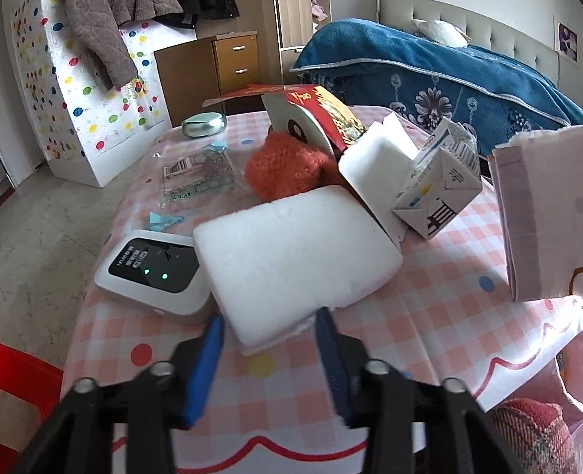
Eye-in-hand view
Point to a white box. Write "NOT_FOUND" for anything that's not in the picture.
<378, 165>

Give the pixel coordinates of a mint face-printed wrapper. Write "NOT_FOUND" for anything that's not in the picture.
NOT_FOUND

Where in the image can you see the white foam block? Write "NOT_FOUND" for anything that's not in the picture.
<296, 256>

How far from point <223, 86> is point <254, 39> in inches?
15.4 inches

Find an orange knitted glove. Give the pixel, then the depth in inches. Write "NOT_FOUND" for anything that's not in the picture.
NOT_FOUND

